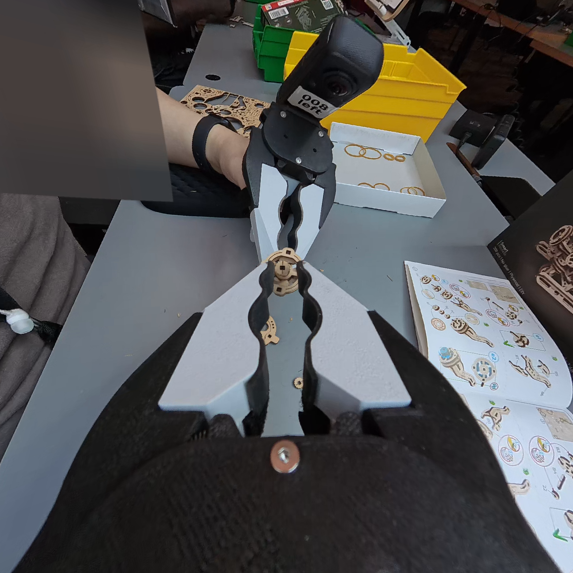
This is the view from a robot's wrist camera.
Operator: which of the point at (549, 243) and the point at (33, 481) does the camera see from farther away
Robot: The point at (549, 243), it's more distant.
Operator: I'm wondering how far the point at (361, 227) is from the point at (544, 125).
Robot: It's about 2.692 m.
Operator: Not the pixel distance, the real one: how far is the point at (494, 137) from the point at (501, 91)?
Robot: 3.604 m
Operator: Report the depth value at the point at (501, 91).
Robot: It's about 2.703 m away.
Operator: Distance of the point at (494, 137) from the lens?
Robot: It's 0.427 m away.
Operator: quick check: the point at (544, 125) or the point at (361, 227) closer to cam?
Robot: the point at (361, 227)
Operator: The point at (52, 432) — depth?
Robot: About 0.189 m.
